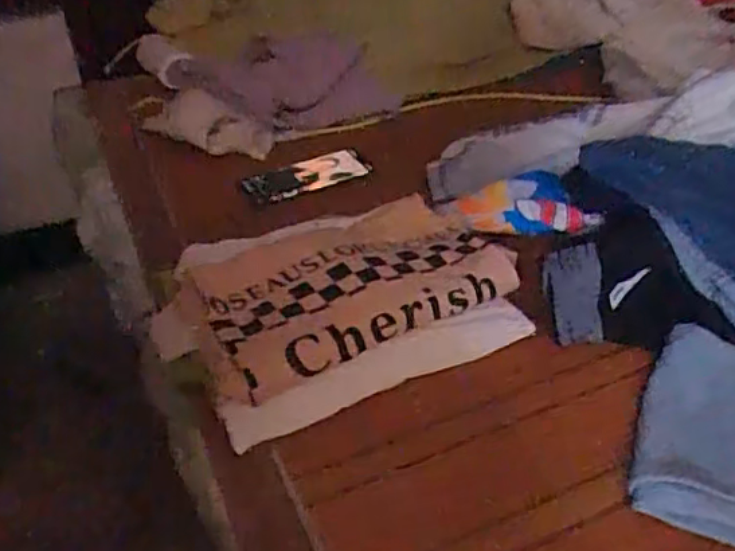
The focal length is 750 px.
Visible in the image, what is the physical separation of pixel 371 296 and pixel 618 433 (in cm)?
22.9

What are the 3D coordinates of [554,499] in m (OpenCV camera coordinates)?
(0.136, 0.163, 0.546)

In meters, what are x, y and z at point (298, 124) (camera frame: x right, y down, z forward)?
(-0.092, -0.204, 1.013)

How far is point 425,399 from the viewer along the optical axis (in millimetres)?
620

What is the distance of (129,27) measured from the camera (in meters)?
1.19

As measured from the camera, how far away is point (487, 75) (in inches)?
48.74

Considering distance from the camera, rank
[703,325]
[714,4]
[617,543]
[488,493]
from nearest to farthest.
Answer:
[617,543] < [488,493] < [703,325] < [714,4]

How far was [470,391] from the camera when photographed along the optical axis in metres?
0.63

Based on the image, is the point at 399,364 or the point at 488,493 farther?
the point at 399,364

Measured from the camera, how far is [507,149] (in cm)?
85.2

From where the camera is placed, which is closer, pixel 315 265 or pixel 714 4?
pixel 315 265

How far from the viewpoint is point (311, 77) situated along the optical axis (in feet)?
3.69

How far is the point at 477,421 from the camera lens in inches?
23.90

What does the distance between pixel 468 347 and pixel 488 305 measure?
0.05m

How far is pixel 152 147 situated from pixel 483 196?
1.590 feet

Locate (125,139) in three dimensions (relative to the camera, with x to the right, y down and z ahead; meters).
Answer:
(-0.339, -0.191, 1.057)

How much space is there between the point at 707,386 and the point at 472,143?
412 millimetres

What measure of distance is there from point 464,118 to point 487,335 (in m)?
0.51

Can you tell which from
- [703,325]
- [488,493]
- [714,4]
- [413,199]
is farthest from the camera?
[714,4]

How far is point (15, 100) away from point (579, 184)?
87.1cm

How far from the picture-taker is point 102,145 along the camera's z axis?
3.603 feet

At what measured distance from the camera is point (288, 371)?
0.60m

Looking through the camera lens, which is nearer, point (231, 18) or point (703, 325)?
point (703, 325)
